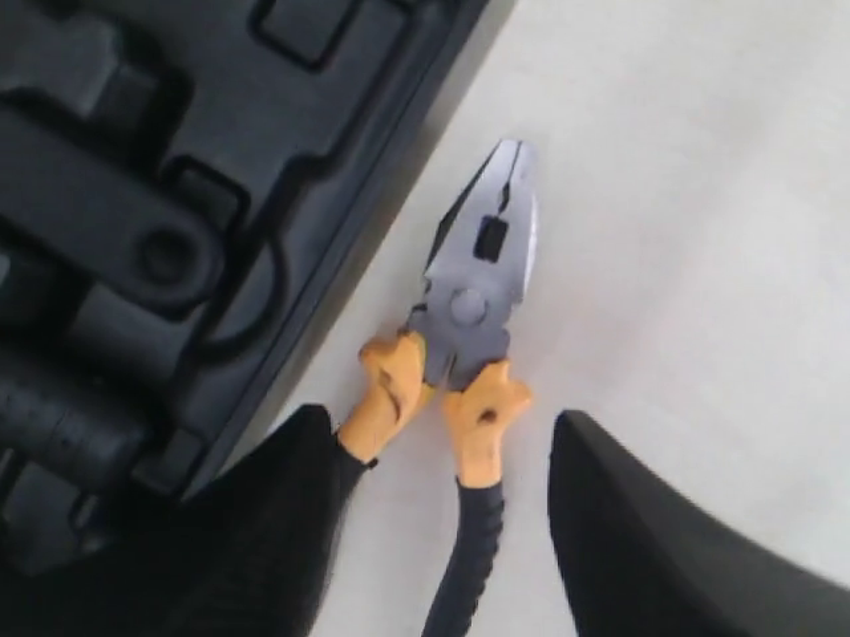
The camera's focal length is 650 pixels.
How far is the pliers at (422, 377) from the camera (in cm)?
16.5
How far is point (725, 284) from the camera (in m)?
0.181
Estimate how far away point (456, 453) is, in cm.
17.2
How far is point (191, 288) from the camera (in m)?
0.149
